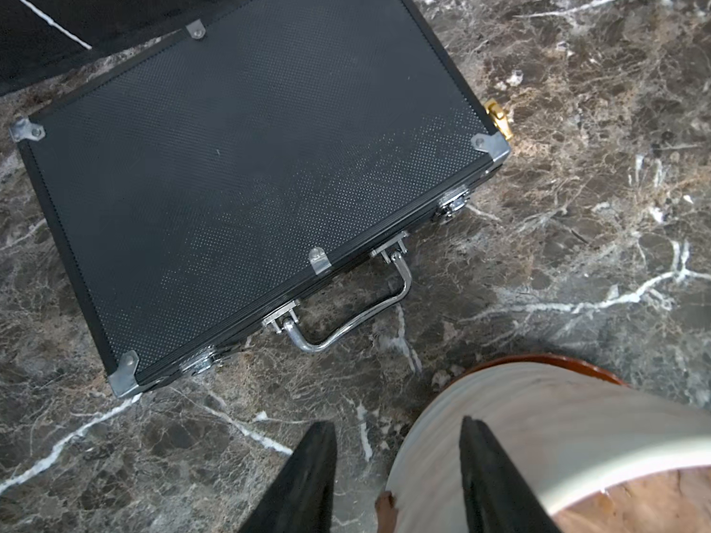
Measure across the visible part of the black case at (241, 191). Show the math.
Physical size ≈ 29.6 cm
Edge pixels: (74, 291), (455, 66)
Size in pixels = sqrt((455 - 74)^2 + (291 - 66)^2) = 442 px
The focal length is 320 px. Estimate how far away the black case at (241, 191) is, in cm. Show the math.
Depth = focal length * physical size / size in pixels = 320 * 29.6 / 442 = 21.4 cm
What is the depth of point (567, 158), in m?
0.278
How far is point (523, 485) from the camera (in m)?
0.068
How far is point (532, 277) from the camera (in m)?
0.264
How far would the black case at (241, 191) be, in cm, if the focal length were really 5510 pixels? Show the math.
Depth = focal length * physical size / size in pixels = 5510 * 29.6 / 442 = 369.0 cm
